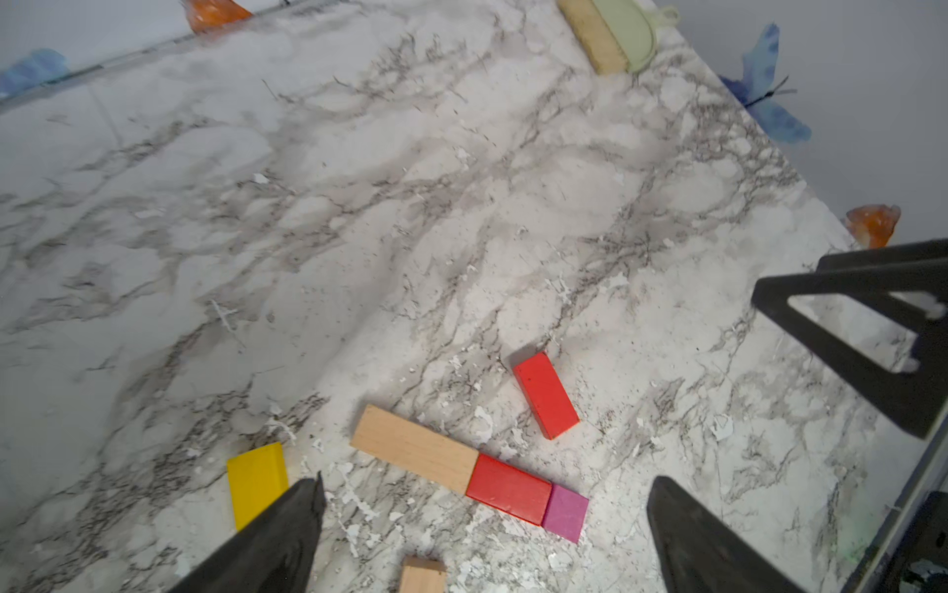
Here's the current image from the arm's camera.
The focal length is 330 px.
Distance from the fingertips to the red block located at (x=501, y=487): 17 centimeters.
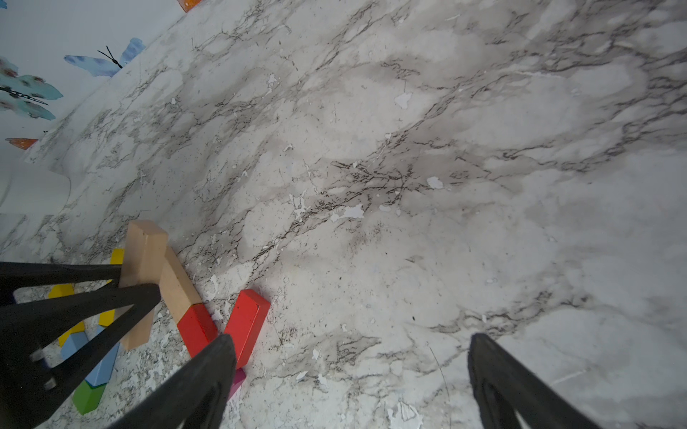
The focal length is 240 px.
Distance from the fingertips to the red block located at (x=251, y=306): 16 centimeters.
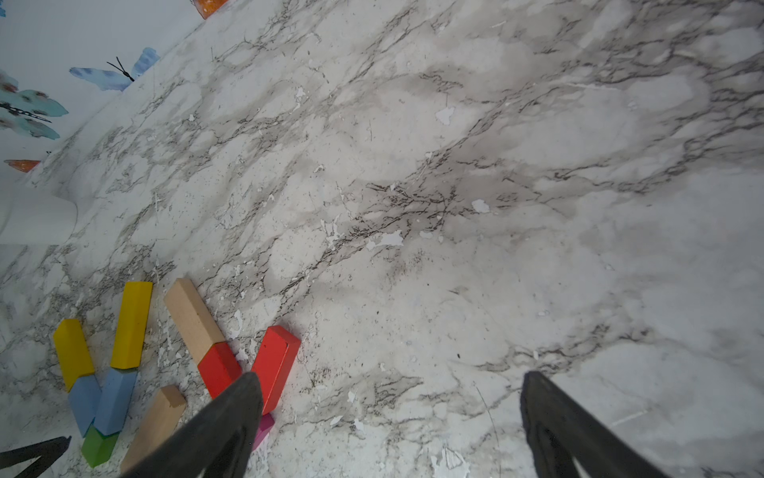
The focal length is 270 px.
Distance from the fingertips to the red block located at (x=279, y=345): 16 centimeters.
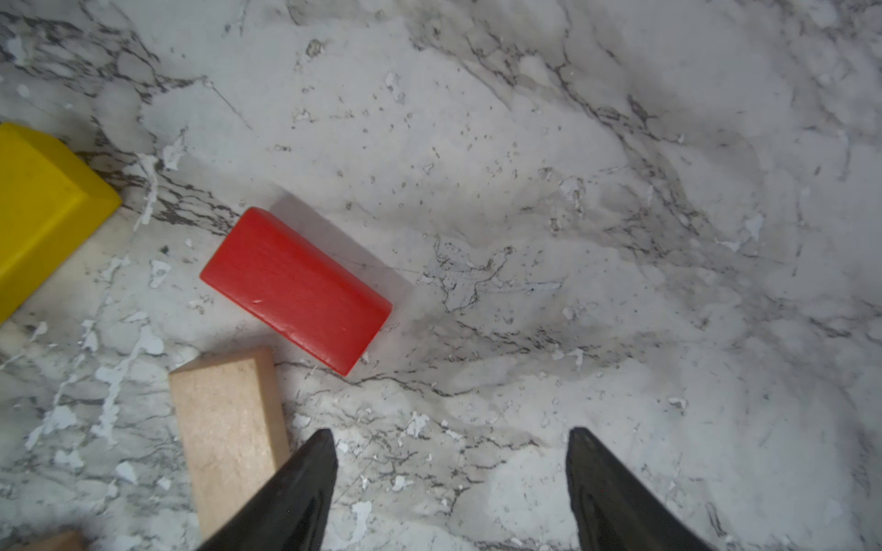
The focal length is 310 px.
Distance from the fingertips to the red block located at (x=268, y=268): 8 centimeters.
